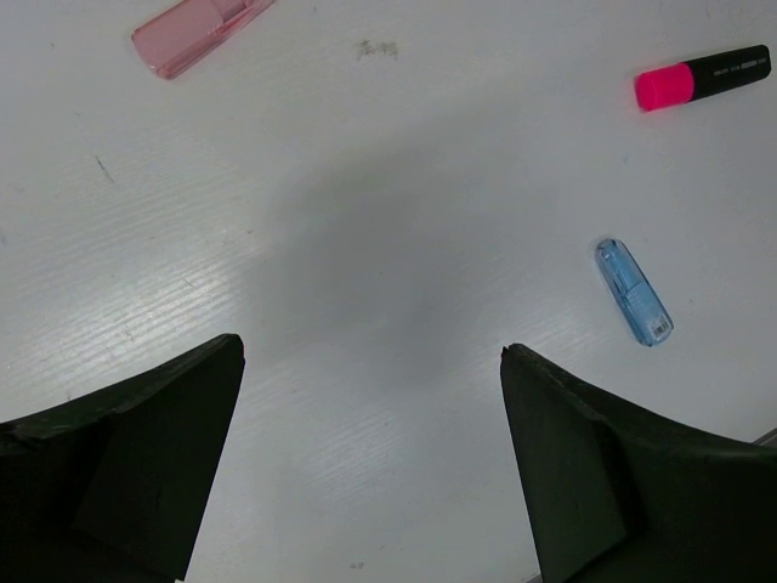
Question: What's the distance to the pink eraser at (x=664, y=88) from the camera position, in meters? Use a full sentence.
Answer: The range from the camera to the pink eraser at (x=664, y=88) is 0.319 m.

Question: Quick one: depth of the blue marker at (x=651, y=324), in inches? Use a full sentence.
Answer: The range from the camera to the blue marker at (x=651, y=324) is 13.3 in.

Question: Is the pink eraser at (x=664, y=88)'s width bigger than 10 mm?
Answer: Yes.

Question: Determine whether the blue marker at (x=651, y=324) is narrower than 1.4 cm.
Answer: No.

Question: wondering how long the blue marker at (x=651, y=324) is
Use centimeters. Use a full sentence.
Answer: Measured along its longest side, the blue marker at (x=651, y=324) is about 8.5 cm.

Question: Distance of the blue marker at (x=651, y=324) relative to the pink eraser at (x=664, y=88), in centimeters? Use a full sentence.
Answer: The actual distance between the pink eraser at (x=664, y=88) and the blue marker at (x=651, y=324) is close to 16.2 cm.

